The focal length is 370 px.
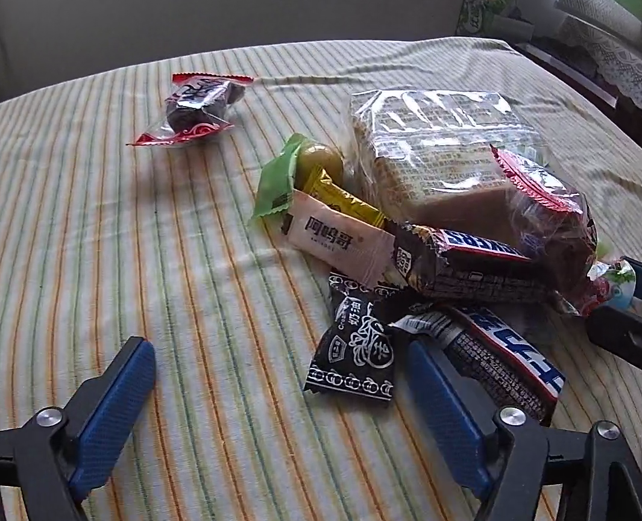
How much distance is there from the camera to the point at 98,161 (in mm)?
172

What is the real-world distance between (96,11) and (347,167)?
622 mm

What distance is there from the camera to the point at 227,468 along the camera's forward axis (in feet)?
0.31

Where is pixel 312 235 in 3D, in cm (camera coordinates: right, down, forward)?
(-0.3, -0.9, 14.2)

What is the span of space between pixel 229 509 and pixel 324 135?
0.623 ft

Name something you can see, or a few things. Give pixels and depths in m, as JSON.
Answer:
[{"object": "striped table", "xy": [59, 226], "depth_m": 0.141}]

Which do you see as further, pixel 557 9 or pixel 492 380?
pixel 557 9

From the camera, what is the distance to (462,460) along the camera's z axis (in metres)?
0.07

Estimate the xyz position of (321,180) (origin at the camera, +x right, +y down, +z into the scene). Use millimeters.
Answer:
(0, -33, 151)

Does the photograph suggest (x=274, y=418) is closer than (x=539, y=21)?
Yes

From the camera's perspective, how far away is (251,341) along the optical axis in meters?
0.12

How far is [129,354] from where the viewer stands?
9.5 cm

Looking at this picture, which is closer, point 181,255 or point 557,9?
point 181,255

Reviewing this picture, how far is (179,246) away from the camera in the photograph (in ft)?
0.47

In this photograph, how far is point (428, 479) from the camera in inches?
3.84

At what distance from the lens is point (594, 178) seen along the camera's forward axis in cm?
22.3

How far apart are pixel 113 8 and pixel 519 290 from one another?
2.334 feet
